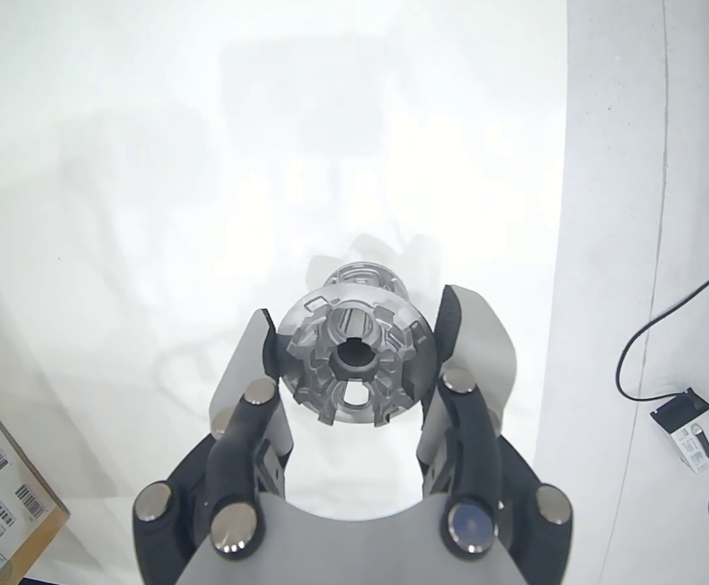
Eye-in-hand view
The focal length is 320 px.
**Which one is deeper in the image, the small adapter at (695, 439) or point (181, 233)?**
the small adapter at (695, 439)

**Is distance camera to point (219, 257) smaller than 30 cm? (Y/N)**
Y

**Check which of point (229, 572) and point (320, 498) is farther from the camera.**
point (320, 498)

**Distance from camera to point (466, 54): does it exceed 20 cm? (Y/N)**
N

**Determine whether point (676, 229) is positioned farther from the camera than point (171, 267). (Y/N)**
Y

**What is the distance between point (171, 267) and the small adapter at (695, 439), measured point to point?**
123.4 cm

